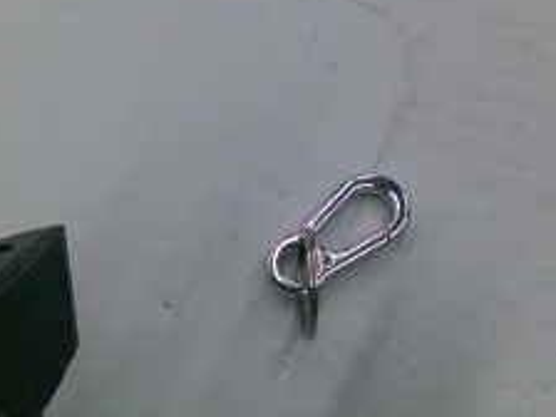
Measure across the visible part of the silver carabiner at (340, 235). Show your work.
Real size: about 4.5 cm
Opposite edges: (294, 291), (386, 180)
Size in pixels = sqrt((386 - 294)^2 + (291 - 180)^2) = 144 px
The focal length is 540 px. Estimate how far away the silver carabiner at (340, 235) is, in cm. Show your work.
Depth = focal length * real size / size in pixels = 540 * 4.5 / 144 = 16.9 cm
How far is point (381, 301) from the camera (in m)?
0.156
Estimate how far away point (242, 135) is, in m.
0.177
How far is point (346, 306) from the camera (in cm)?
15.6
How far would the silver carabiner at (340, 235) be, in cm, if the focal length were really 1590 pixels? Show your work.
Depth = focal length * real size / size in pixels = 1590 * 4.5 / 144 = 49.7 cm
